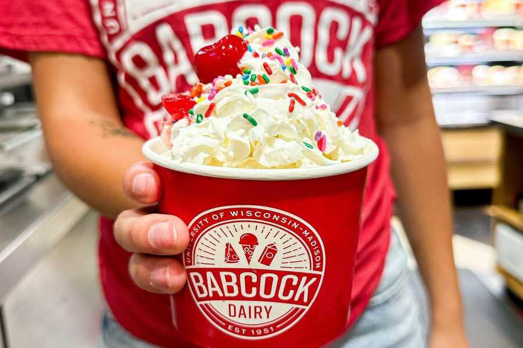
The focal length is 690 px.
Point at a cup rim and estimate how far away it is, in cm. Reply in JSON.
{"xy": [253, 171], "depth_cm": 26.3}
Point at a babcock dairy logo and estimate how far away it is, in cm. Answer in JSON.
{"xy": [253, 269], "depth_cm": 27.8}
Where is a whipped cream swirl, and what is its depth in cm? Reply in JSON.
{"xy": [264, 116], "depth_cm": 28.6}
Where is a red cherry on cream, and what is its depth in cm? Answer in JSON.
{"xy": [219, 58], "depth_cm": 30.1}
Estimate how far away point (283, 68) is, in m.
0.307
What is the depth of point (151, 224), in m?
0.276
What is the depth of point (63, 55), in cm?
36.3
